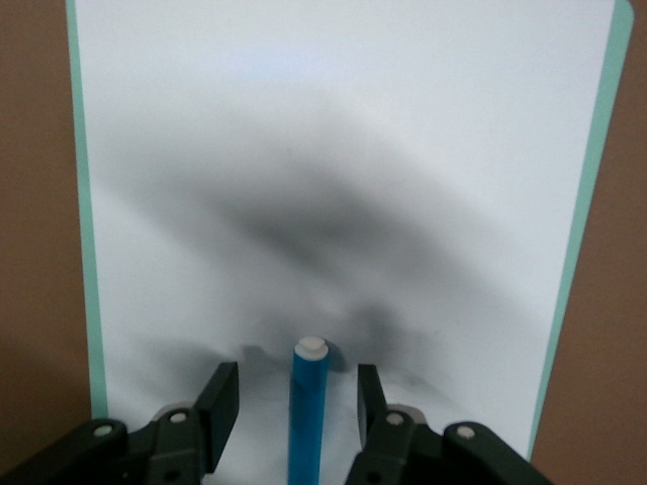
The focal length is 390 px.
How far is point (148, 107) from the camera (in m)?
0.164
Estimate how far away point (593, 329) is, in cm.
18.2
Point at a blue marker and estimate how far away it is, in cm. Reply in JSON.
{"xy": [308, 359], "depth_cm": 17.3}
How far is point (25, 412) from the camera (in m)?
0.198
